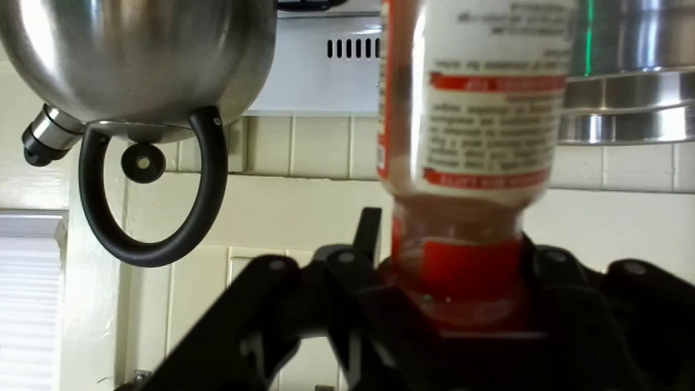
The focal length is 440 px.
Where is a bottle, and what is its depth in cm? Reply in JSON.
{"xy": [480, 21], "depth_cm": 9.3}
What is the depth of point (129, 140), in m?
0.325
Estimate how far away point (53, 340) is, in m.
0.747
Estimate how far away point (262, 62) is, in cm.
33.3
